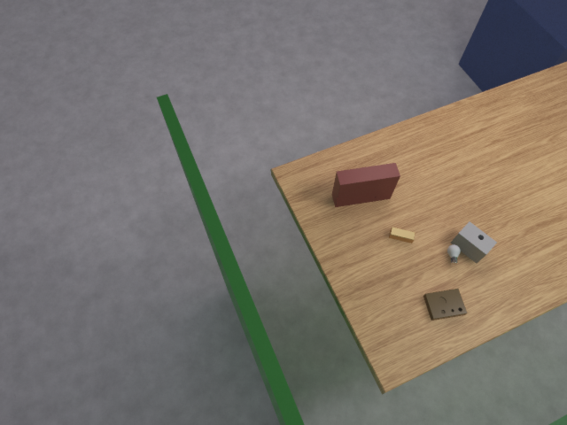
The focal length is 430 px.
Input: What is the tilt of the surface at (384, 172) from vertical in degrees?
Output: 90
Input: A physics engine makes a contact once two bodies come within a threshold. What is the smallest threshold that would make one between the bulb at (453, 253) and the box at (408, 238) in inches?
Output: 3.0
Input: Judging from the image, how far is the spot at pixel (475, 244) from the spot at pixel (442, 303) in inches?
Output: 5.7
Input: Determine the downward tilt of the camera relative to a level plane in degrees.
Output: 62
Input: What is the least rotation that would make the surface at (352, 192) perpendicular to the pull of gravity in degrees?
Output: 90
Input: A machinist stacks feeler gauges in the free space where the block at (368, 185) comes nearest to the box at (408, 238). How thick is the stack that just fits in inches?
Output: 3.2
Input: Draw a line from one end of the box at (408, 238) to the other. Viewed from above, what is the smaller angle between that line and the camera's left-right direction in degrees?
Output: 15
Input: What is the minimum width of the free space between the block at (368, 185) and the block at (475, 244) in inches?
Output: 6.6
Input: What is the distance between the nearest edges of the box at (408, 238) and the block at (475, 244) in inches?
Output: 3.3
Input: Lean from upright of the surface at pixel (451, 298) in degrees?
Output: 90
